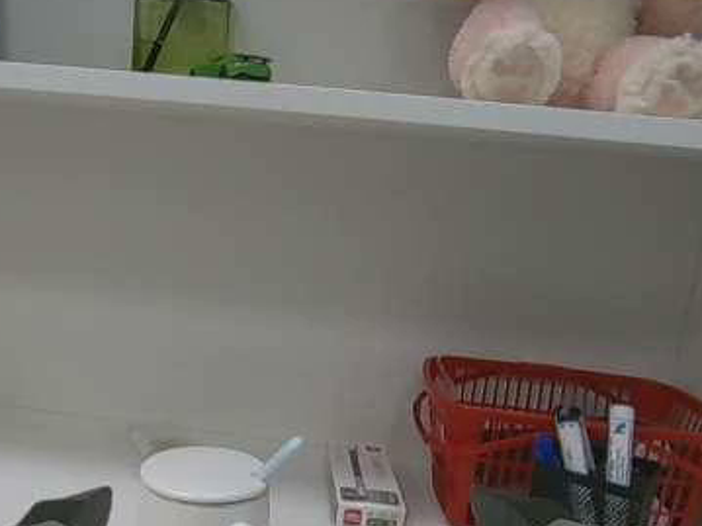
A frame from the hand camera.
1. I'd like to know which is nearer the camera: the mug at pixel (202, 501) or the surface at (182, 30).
mug at pixel (202, 501)
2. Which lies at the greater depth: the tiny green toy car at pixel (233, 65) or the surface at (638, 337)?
surface at (638, 337)
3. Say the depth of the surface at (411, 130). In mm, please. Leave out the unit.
626
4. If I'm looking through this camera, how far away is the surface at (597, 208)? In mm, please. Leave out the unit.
788
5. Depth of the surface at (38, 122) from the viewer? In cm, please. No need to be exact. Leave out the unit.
77
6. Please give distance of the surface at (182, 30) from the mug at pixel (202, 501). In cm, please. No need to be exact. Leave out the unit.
46
